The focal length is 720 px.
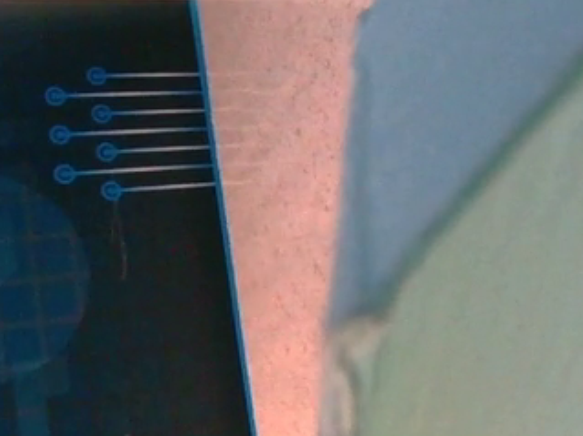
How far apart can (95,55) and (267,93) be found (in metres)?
0.29

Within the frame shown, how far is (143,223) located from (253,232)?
171mm

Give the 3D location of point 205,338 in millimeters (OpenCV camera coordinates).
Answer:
(-80, 113, 662)

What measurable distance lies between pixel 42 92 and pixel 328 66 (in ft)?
1.29

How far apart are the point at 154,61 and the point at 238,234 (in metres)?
0.22

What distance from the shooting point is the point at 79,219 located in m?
0.65

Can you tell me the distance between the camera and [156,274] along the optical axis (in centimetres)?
66.2

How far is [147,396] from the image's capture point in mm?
634

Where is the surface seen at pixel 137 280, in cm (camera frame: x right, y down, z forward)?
(-14.0, 5.8, 65.7)

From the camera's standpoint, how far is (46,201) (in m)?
0.65

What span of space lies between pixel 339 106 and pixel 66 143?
0.39 m

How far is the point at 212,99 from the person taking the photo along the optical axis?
63.2cm

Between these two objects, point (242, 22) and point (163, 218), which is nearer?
point (242, 22)

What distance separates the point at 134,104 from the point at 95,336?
22.1 cm

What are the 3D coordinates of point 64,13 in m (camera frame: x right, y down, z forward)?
(-0.209, -0.187, 0.696)

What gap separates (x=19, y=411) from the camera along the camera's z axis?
602 millimetres

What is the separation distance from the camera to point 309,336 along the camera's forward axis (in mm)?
423

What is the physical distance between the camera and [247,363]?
58.7 centimetres

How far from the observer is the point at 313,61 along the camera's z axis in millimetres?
383
